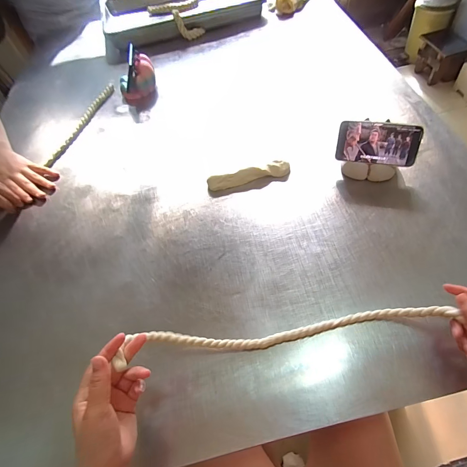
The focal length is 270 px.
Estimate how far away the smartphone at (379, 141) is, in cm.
52.1
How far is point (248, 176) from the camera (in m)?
0.56
